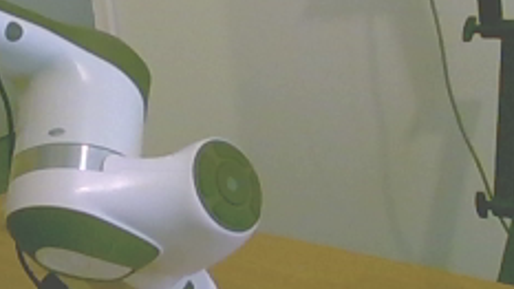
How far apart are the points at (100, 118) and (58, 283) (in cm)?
25.7
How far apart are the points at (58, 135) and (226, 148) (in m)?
0.12
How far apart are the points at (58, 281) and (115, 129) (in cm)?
24.9
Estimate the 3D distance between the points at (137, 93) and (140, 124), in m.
0.02
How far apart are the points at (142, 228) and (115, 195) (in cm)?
3.1
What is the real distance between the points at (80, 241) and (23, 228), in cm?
4.1
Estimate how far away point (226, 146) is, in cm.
62.6
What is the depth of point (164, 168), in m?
0.60
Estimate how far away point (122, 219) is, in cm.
59.5
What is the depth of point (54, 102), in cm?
62.5
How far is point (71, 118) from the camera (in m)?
0.62
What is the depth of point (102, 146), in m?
0.61
